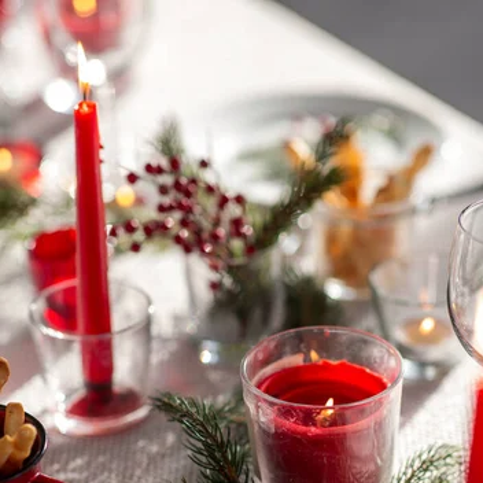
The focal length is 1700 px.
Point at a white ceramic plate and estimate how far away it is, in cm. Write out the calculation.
Pixel: (303, 117)
Opposite edges: (188, 144), (432, 122)
Size in the image = √((432 - 188)² + (144 - 122)²) = 245 px
Real size ≈ 18.6 cm
Distance from the camera = focal length × real size / size in the image = 1700 × 18.6 / 245 = 129.1 cm
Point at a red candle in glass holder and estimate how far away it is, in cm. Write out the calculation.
Pixel: (91, 247)
Opposite edges: (80, 47), (104, 398)
Size in the image = √((104 - 80)² + (398 - 47)²) = 352 px
Real size ≈ 20.0 cm
Distance from the camera = focal length × real size / size in the image = 1700 × 20.0 / 352 = 96.6 cm
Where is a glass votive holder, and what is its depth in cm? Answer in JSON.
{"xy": [323, 419], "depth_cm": 87.8}
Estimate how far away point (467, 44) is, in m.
1.185
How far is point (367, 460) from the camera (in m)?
0.893
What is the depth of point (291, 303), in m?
1.109
